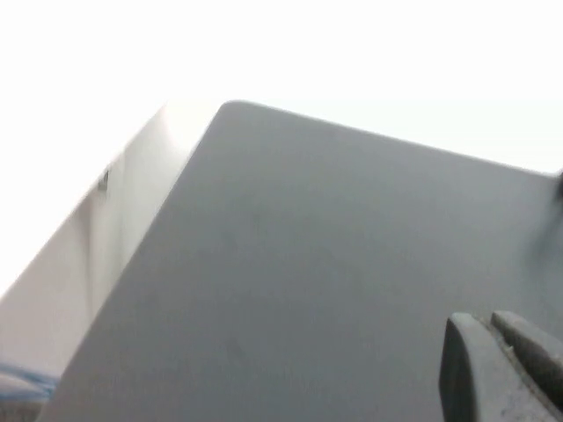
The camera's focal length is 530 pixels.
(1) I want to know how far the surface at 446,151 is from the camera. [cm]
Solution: Roughly 68 cm.
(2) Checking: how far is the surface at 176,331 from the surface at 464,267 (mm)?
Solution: It's about 265 mm.
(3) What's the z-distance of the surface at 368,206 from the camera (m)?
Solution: Roughly 0.53 m from the viewpoint.
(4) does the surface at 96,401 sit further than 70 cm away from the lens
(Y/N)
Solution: N
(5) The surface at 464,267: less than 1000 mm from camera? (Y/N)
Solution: Y
